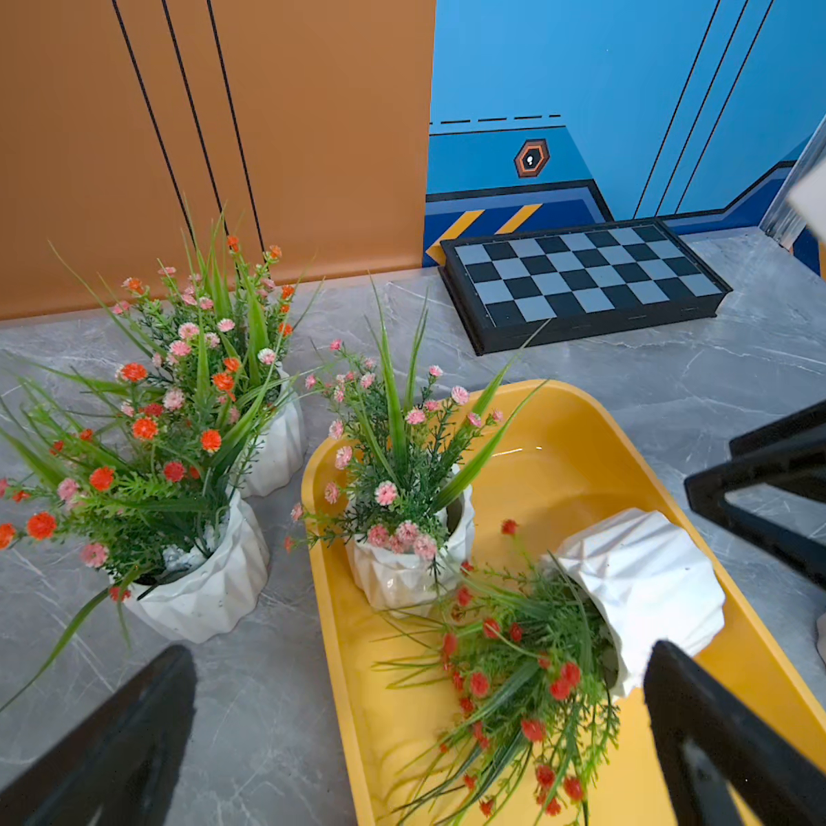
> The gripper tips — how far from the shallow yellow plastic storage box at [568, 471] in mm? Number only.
342
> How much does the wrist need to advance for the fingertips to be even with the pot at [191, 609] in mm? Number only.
137
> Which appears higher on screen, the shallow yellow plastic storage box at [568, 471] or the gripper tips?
the shallow yellow plastic storage box at [568, 471]
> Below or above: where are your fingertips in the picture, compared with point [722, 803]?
above
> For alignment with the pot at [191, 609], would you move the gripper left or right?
left
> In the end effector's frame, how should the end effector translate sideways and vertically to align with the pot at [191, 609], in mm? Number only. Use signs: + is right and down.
-141, 143
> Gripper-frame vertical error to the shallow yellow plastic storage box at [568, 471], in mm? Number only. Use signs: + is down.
147
